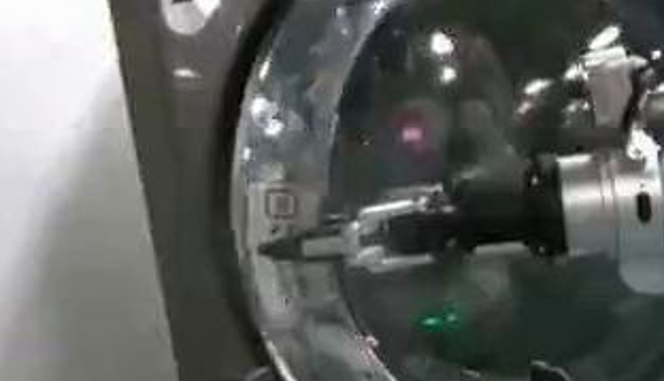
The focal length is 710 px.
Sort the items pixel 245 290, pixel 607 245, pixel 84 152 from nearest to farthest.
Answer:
pixel 607 245 < pixel 245 290 < pixel 84 152

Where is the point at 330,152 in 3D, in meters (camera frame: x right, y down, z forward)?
(0.000, -0.030, 0.570)

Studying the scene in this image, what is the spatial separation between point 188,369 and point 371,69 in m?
0.299

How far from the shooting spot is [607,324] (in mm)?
616

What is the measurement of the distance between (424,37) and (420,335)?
0.258 m

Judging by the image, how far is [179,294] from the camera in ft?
1.980

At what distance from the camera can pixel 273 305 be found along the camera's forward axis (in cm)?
55.4

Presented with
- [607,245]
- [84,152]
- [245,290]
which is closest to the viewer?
[607,245]

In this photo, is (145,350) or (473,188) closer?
(473,188)

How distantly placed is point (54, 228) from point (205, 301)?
0.854m

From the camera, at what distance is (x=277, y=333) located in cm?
55.4

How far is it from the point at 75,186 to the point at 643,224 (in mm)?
1162

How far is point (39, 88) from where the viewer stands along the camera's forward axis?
134.7 centimetres

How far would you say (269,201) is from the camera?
560 mm

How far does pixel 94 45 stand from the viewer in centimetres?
137.7

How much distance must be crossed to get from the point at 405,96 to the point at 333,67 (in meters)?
0.079

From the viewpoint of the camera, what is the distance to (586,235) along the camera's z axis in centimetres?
41.7

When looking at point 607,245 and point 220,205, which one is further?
point 220,205

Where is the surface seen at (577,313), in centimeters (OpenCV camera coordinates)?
(22.1, 11.1, 61.3)

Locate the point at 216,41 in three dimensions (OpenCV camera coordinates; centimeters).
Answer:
(-9.4, -12.2, 59.3)

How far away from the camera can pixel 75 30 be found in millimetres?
1368

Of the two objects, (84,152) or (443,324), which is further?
(84,152)

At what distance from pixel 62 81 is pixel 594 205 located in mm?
1172
